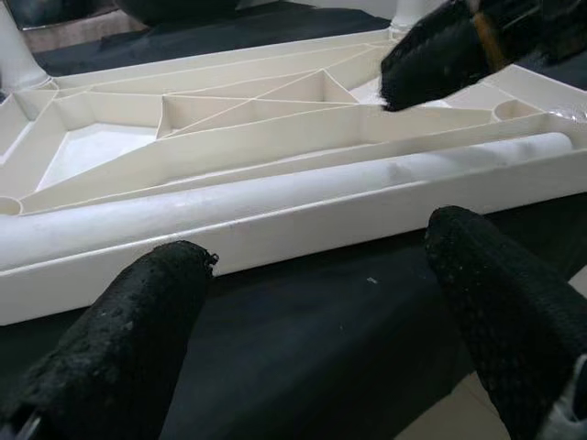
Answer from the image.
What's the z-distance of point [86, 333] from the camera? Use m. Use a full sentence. The distance from the camera to point [86, 333] is 0.059 metres.
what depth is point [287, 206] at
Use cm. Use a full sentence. Along the camera's viewing axis, point [287, 206] is 18.0 centimetres out.
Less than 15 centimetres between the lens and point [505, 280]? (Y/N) Y
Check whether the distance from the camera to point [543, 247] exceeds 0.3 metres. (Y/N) N
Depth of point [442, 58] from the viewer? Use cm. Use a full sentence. The camera sees point [442, 58] at a depth of 15.5 centimetres.
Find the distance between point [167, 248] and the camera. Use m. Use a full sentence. Point [167, 248] appears at a camera distance of 0.087 metres.
